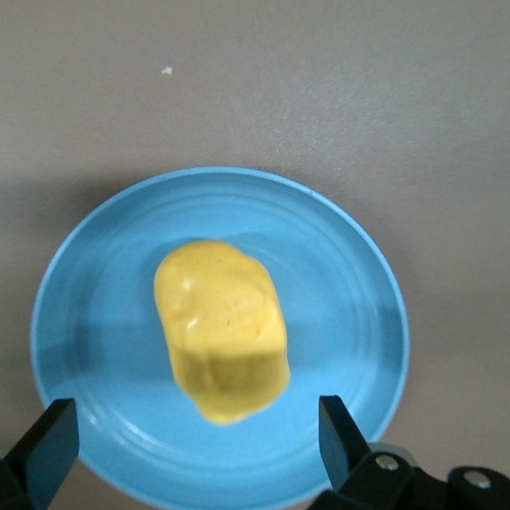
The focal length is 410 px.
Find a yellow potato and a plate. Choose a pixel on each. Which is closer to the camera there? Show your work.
Yellow potato: pixel (217, 302), depth ≈ 17.9 cm
Plate: pixel (99, 345), depth ≈ 23.1 cm
Comparison: 17.9 < 23.1
Answer: yellow potato
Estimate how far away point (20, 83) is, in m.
0.212
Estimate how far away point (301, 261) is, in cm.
22.0
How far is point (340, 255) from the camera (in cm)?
21.4
